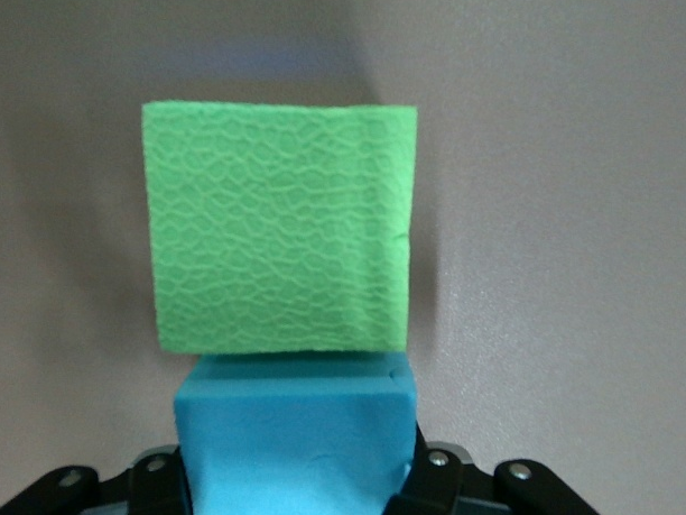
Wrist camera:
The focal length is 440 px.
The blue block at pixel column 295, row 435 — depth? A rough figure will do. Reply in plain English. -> Roughly 101 millimetres.
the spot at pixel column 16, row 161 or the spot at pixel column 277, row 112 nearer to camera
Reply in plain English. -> It's the spot at pixel column 277, row 112.
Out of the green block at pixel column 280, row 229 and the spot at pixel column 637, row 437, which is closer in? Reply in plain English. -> It's the green block at pixel column 280, row 229.
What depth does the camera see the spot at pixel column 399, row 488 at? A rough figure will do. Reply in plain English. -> I'd estimate 105 millimetres.
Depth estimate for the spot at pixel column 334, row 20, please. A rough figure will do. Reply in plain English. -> Looks like 143 millimetres.
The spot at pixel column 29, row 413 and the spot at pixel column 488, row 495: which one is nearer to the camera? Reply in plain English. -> The closer one is the spot at pixel column 488, row 495.
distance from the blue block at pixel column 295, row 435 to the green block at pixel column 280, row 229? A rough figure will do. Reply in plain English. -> ~48 millimetres
